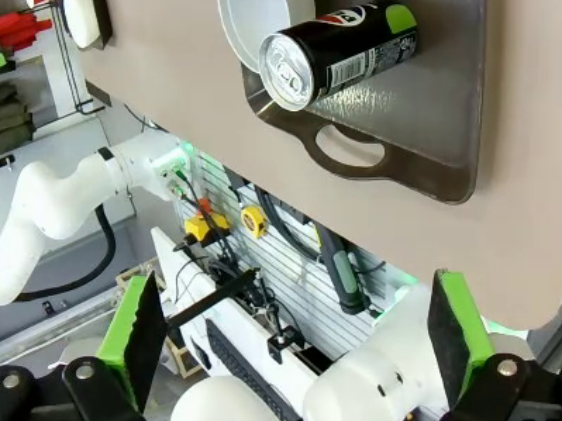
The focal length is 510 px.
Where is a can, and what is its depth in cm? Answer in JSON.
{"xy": [320, 57], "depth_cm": 31.0}
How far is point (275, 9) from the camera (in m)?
0.435
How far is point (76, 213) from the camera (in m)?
1.033
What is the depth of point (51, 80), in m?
4.130
